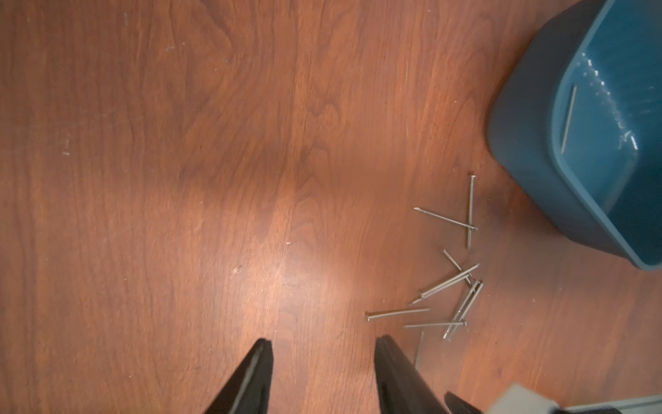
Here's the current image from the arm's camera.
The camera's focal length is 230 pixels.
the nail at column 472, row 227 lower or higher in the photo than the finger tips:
Higher
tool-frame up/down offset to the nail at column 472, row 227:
Down 3.7 centimeters
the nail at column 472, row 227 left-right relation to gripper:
Right
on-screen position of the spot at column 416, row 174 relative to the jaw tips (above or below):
Above
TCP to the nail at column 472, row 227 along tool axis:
14.4 centimeters
